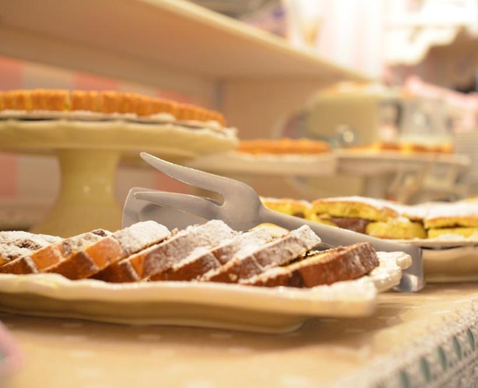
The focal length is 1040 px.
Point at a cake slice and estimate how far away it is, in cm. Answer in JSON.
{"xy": [167, 252], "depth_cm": 65.5}
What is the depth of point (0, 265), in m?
0.678
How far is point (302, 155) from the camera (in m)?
1.509
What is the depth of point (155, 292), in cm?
62.5
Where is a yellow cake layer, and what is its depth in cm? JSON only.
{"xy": [353, 210], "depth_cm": 90.1}
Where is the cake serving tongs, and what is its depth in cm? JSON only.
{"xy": [244, 213], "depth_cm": 76.3}
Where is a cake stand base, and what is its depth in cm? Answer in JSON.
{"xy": [84, 194], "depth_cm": 104.0}
